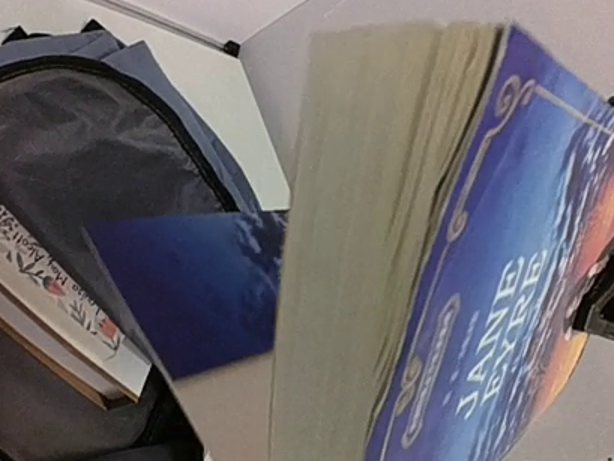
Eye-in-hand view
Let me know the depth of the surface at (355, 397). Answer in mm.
Depth: 97 millimetres.
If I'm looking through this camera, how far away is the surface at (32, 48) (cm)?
It's 38.2 centimetres away.
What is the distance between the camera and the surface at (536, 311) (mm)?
The camera is 150 millimetres from the surface at (536, 311).
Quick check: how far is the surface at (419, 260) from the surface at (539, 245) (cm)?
Around 6.2 centimetres, point to point.
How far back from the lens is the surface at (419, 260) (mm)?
Roughly 87 millimetres.
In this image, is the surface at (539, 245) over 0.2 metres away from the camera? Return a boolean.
False
